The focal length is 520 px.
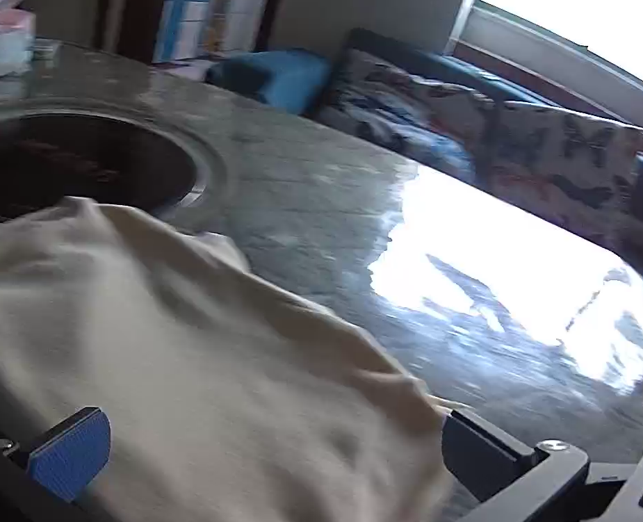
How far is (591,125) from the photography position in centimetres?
173.6

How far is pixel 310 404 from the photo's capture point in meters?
0.222

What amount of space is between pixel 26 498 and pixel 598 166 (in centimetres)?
206.0

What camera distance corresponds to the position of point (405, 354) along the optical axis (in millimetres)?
298

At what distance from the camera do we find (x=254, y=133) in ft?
1.856

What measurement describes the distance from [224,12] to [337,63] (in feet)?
8.553

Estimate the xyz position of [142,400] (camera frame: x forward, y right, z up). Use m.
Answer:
(0.189, -0.070, -0.054)

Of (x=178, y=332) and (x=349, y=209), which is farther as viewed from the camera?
(x=349, y=209)

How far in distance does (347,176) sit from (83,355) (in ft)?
1.245

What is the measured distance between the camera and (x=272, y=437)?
19.7 centimetres

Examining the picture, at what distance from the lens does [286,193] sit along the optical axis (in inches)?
17.59

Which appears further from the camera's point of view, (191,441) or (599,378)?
(599,378)

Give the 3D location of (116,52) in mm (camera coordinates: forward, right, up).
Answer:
(2454, -1072, 1136)

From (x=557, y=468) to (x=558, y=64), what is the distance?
279.4cm

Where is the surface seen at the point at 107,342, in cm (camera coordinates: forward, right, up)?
(20.5, -9.1, -3.4)

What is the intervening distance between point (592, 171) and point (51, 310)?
77.59 inches

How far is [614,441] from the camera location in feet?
0.948

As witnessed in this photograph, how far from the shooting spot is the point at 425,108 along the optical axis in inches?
73.39

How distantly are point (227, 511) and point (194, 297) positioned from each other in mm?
125

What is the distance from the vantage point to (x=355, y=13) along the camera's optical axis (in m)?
2.038

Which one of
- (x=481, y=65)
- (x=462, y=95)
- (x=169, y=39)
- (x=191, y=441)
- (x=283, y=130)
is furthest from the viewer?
(x=169, y=39)

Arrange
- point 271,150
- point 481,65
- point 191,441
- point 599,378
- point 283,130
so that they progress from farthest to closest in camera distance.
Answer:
point 481,65 > point 283,130 > point 271,150 > point 599,378 > point 191,441

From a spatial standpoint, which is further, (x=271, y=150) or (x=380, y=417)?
(x=271, y=150)
